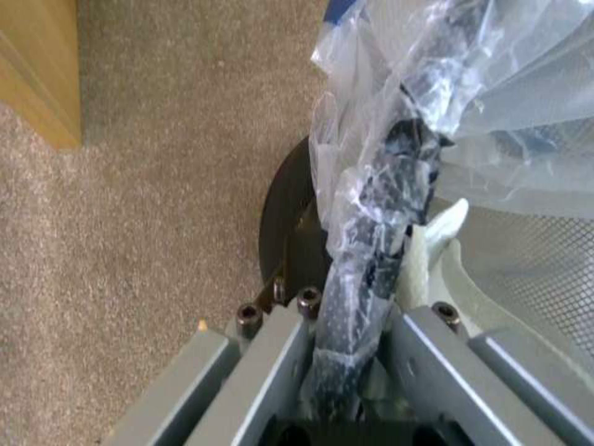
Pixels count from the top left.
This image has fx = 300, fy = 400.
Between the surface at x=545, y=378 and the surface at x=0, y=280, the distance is 0.391 metres.
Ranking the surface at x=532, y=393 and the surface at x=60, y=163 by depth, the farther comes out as the surface at x=60, y=163.
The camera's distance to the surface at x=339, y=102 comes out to 0.141 metres.
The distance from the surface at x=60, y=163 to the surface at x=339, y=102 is 0.304 metres.
